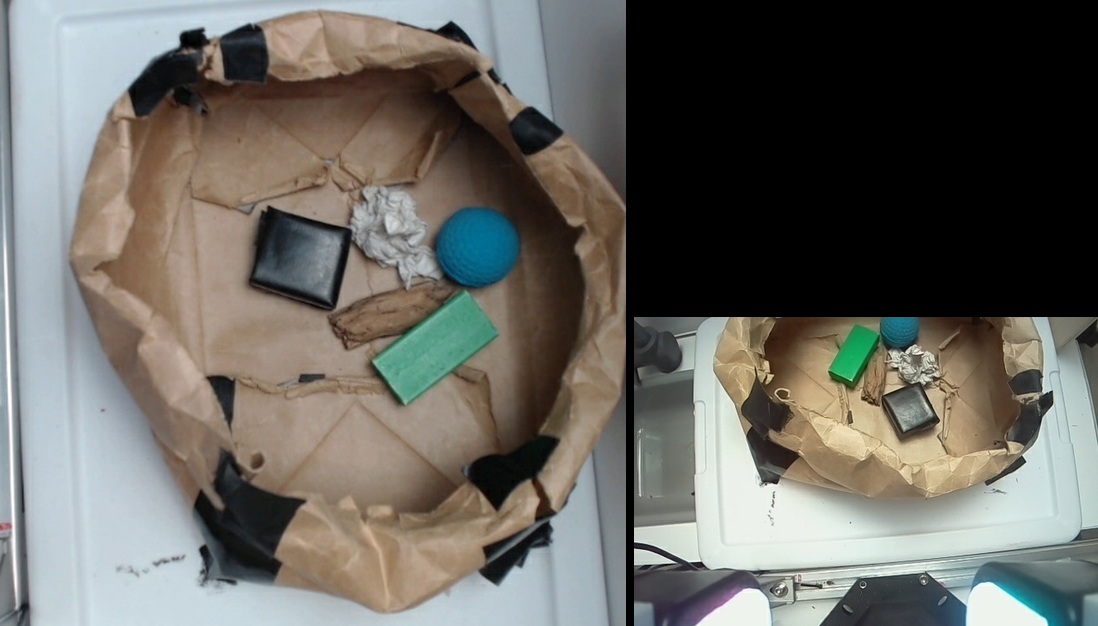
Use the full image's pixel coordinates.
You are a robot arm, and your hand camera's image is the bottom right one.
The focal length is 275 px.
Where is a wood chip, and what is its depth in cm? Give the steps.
Pixel: (874, 383)
Edge pixels: (863, 372), (886, 374)
Size in pixels = √((886 − 863)² + (374 − 372)²) = 23 px
True size ≈ 2.4 cm
Distance from the camera = focal length × true size ÷ size in pixels = 275 × 2.4 ÷ 23 = 28.7 cm
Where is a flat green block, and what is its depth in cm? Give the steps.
Pixel: (853, 355)
Edge pixels: (839, 382), (868, 328)
Size in pixels = √((868 − 839)² + (382 − 328)²) = 61 px
True size ≈ 6.5 cm
Distance from the camera = focal length × true size ÷ size in pixels = 275 × 6.5 ÷ 61 = 29.3 cm
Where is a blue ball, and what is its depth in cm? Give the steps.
Pixel: (899, 325)
Edge pixels: (880, 326), (919, 326)
Size in pixels = 919 − 880 = 39 px
True size ≈ 4.2 cm
Distance from the camera = focal length × true size ÷ size in pixels = 275 × 4.2 ÷ 39 = 29.6 cm
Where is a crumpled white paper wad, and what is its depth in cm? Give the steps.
Pixel: (914, 364)
Edge pixels: (898, 369), (936, 361)
Size in pixels = √((936 − 898)² + (369 − 361)²) = 39 px
True size ≈ 4.2 cm
Distance from the camera = focal length × true size ÷ size in pixels = 275 × 4.2 ÷ 39 = 29.6 cm
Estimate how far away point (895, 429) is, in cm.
28.6
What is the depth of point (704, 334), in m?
0.308
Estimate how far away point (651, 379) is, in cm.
32.2
